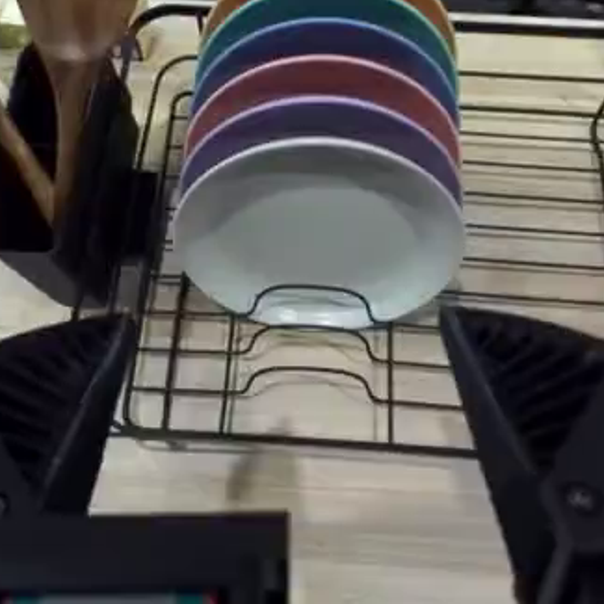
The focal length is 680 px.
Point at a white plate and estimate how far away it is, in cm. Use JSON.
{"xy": [316, 212], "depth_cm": 41.2}
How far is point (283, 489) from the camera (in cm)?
44.2
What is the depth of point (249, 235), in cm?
43.1
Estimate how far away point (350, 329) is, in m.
0.474
